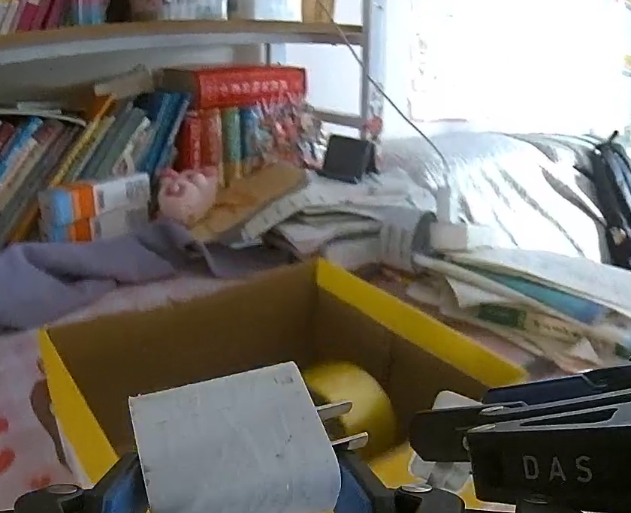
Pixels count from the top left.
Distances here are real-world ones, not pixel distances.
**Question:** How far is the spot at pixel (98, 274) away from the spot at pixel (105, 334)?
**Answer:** 12.5 inches.

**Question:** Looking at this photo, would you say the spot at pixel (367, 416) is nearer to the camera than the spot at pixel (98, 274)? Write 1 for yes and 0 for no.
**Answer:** 1

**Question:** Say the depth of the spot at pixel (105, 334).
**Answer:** 14.6 inches.

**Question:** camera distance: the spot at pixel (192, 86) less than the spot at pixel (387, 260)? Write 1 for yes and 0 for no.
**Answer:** 0

